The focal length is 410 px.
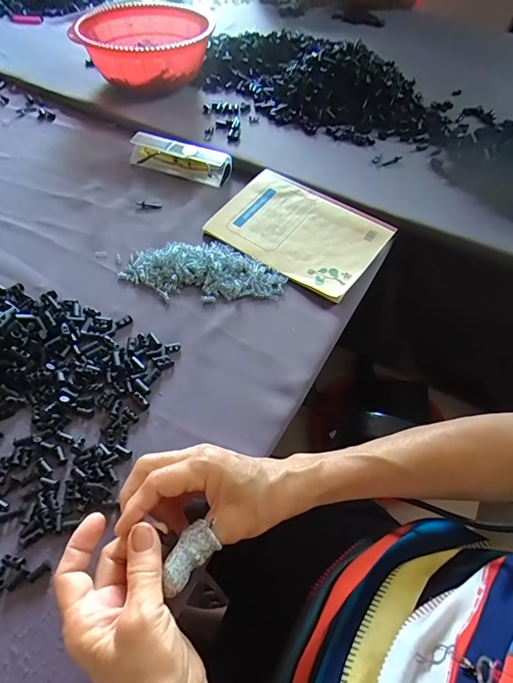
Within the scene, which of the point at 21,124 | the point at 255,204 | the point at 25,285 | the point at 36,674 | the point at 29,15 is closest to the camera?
the point at 36,674

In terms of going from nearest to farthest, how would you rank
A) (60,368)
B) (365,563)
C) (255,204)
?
(365,563), (60,368), (255,204)

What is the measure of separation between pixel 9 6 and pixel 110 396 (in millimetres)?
1208

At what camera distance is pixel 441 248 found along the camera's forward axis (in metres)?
0.539

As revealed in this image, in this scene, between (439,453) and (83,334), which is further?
(83,334)

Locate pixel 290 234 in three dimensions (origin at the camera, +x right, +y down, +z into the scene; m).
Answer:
(0.044, -0.139, 0.533)

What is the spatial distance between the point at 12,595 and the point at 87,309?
0.270m

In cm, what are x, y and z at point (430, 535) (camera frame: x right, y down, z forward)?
(15.0, 16.8, 35.3)

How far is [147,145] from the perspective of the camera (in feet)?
2.044

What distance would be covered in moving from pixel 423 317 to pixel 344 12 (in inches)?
34.61

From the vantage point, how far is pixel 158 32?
0.821 m

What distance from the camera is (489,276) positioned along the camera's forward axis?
545 mm

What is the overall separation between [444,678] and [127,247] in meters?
0.510

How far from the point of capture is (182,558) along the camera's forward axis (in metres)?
0.262

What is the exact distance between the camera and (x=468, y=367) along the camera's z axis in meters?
0.721

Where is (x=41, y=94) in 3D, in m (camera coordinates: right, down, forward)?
(-0.412, -0.473, 0.784)

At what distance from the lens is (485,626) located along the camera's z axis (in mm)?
246

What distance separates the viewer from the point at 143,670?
0.710ft

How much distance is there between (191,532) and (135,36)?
95.0 cm

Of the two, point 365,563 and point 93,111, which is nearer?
point 365,563

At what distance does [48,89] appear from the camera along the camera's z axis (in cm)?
78.9

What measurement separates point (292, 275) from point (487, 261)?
0.837 feet

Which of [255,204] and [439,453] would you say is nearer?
[439,453]
